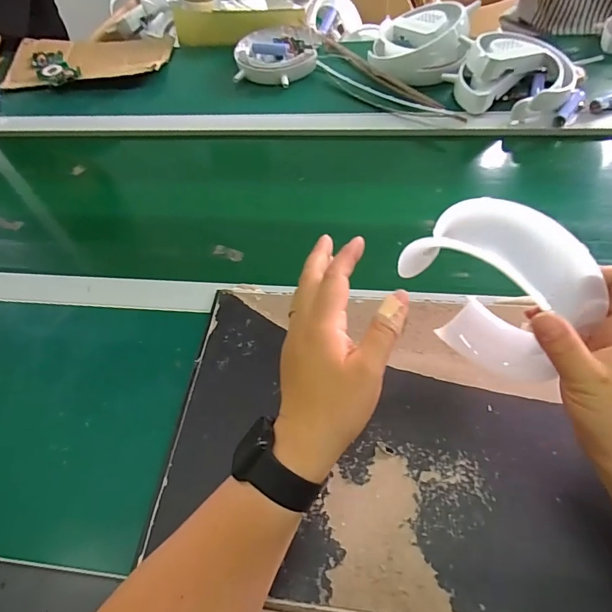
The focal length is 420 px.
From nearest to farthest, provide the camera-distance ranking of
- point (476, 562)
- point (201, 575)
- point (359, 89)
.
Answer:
1. point (201, 575)
2. point (476, 562)
3. point (359, 89)

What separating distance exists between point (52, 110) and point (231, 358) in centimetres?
60.3

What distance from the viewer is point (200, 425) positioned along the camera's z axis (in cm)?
38.7

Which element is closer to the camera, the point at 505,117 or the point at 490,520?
the point at 490,520

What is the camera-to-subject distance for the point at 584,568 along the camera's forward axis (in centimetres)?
30.3

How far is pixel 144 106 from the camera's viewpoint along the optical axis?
0.727m

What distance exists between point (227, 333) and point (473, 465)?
26.0 centimetres

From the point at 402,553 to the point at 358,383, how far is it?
0.151m

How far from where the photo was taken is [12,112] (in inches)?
29.23

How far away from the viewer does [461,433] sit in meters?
0.364

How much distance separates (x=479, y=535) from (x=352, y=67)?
0.724m

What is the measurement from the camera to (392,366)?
404 mm

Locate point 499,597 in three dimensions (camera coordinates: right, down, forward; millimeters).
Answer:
(136, 205, 296)

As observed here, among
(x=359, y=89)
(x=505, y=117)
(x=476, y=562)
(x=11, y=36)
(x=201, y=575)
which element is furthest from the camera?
(x=11, y=36)

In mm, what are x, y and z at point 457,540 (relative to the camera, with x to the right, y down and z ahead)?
(114, 177, 318)

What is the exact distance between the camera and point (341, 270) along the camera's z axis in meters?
0.289

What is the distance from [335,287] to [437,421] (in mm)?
173

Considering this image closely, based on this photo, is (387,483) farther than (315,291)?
Yes

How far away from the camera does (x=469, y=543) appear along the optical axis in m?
0.317

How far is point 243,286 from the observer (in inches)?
18.72

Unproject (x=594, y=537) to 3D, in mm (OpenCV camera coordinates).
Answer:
(213, 171, 312)

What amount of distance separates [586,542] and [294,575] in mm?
217

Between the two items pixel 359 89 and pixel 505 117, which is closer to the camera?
pixel 505 117
